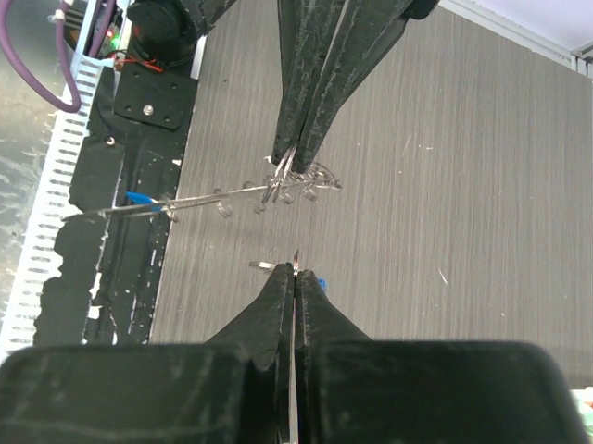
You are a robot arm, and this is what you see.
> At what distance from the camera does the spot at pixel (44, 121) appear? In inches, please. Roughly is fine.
Around 16 inches.
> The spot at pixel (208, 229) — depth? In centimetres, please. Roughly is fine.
Around 45 centimetres.
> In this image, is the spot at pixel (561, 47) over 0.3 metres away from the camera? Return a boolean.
True
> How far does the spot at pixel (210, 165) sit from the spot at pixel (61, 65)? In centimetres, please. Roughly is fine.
Around 18 centimetres.
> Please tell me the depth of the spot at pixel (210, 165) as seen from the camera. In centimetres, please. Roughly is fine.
Around 46 centimetres.
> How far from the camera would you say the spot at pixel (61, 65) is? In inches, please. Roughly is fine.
Around 16 inches.
